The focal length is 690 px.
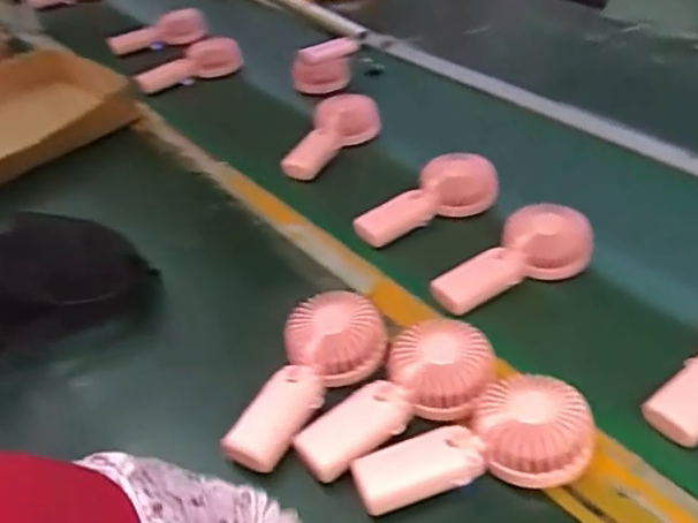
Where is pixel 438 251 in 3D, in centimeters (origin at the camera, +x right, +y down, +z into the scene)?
(10.0, -1.1, 77.3)

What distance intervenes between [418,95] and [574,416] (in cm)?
59.3

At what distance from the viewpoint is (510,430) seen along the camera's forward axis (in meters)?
0.51

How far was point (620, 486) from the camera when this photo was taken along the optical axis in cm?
51.3

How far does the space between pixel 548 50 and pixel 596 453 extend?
82.6cm

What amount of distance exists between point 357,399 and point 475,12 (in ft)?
2.72

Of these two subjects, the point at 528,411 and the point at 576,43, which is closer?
the point at 528,411

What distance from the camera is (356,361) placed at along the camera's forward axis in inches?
23.67

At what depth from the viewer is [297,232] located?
2.614 ft

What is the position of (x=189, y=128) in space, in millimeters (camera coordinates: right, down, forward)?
(-237, -198, 1029)

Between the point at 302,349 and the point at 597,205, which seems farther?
the point at 597,205

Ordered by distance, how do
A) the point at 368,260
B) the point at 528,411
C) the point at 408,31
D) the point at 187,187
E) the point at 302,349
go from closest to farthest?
the point at 528,411
the point at 302,349
the point at 368,260
the point at 187,187
the point at 408,31

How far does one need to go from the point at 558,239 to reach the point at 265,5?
89.0cm

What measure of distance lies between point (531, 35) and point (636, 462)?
2.696 ft

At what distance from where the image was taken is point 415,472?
50.7 centimetres

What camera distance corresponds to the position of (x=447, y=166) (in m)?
0.81

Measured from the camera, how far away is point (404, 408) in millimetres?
557

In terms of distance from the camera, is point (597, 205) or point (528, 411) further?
point (597, 205)

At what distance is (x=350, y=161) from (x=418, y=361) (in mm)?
439

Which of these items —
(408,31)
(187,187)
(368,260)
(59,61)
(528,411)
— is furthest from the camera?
(408,31)

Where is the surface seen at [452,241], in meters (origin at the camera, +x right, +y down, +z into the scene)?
(0.116, -0.023, 0.777)

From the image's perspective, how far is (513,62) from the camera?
1.20 m

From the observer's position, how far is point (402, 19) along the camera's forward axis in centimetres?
127.7
